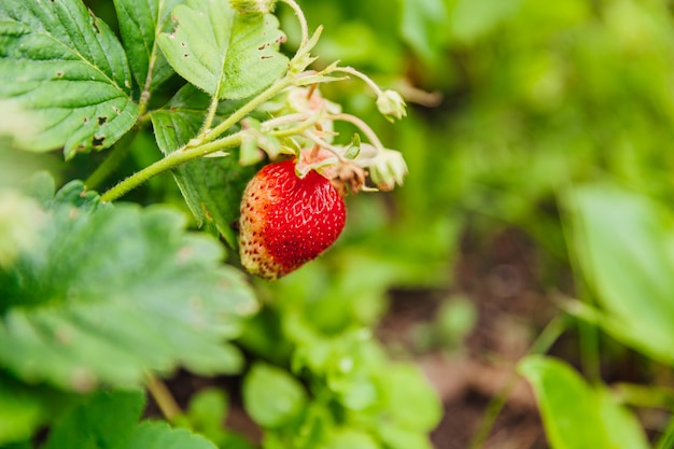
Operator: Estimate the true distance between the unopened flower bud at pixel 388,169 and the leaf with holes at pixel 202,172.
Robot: 4.9 cm.
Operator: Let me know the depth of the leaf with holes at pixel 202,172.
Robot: 29.9 cm.
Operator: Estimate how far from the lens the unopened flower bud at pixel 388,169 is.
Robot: 29.1 cm.
